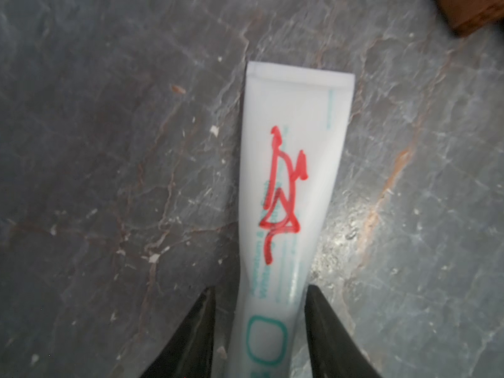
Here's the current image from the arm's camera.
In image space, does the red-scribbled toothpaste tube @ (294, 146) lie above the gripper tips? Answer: yes
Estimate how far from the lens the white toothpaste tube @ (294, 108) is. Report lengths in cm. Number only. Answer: 8.6
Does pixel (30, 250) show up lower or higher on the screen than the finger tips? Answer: higher
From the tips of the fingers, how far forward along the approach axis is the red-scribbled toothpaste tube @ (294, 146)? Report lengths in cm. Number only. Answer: 2.0
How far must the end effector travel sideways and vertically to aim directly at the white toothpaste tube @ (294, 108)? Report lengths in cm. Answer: 1.5 to the right / 7.5 up
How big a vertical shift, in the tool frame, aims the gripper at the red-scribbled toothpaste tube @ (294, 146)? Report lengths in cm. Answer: 6.2 up
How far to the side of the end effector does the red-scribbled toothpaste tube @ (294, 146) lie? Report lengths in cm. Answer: 1.5 to the right
